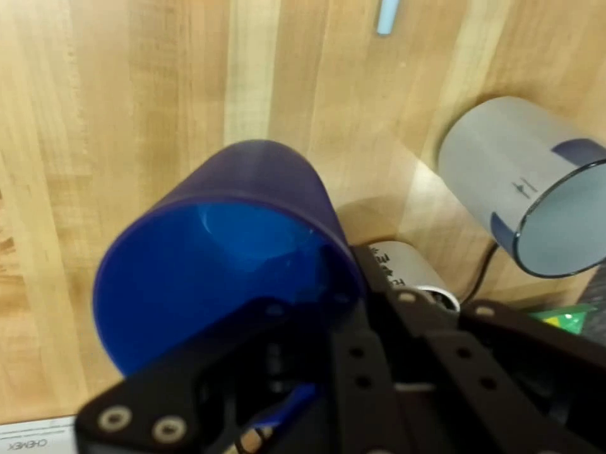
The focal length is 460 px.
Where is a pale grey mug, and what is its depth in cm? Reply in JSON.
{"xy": [524, 164], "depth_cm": 23.7}
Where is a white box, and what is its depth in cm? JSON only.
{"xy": [6, 434], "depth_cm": 40.7}
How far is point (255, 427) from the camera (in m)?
0.116
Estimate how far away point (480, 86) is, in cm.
28.7
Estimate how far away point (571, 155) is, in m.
0.222
